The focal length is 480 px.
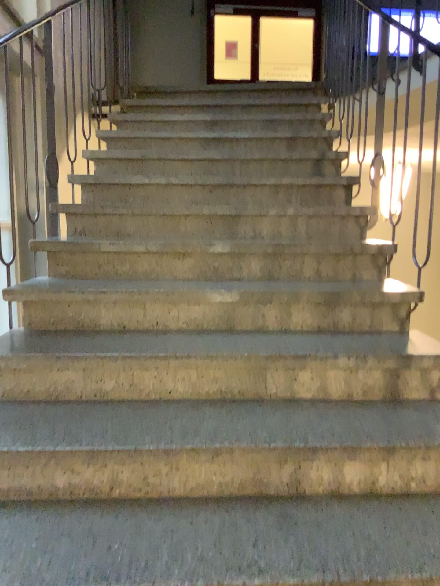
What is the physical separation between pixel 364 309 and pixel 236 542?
1040 mm

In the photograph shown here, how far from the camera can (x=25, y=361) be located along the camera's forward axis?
5.29 ft

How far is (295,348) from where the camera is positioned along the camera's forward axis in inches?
68.1

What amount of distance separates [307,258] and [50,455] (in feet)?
4.37

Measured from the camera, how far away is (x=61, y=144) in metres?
2.55

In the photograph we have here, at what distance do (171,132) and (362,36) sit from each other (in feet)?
4.39

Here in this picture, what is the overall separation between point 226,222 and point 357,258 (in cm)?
66

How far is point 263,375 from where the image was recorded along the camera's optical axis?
164 cm

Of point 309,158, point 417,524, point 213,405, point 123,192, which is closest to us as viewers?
point 417,524

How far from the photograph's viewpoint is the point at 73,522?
1234 millimetres

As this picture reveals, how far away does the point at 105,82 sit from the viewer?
3.46 metres

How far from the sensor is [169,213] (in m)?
2.43

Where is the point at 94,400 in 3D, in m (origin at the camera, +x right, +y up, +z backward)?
(-0.42, -0.38, -1.62)

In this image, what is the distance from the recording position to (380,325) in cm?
189

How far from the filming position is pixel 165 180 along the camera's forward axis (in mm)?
2717

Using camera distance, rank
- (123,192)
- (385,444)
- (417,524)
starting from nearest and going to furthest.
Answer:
(417,524) < (385,444) < (123,192)

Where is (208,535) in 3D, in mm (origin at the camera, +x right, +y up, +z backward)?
(-26, -611, -1186)

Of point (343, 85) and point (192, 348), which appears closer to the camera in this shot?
point (192, 348)

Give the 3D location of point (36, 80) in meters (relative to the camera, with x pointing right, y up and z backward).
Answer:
(-0.92, 1.04, -2.43)

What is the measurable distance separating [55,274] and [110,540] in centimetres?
131

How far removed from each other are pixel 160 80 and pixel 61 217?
270 centimetres

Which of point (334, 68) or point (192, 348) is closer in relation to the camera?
point (192, 348)

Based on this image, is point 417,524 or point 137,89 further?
point 137,89
